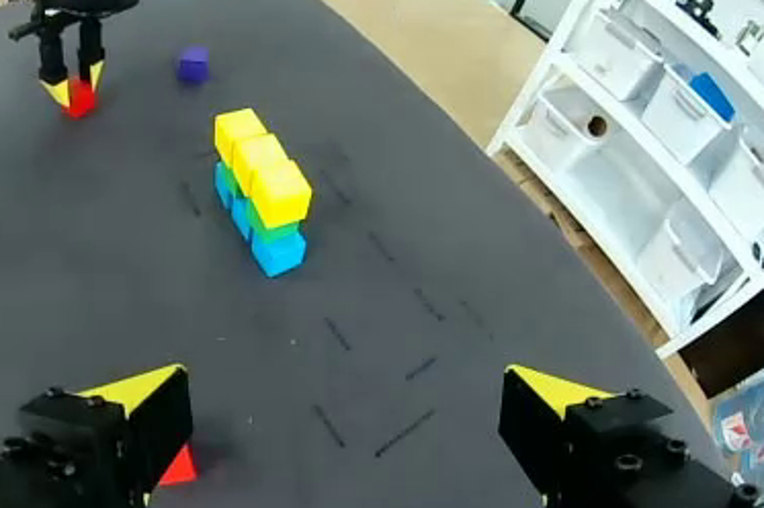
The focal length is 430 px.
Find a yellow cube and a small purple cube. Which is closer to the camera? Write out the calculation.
Yellow cube: pixel (281, 193), depth ≈ 27.6 cm
Small purple cube: pixel (195, 56), depth ≈ 44.3 cm
Compare the depths: 27.6 < 44.3
Closer to the camera: yellow cube
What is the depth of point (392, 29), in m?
2.369
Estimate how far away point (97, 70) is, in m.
0.377
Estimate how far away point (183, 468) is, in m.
0.204
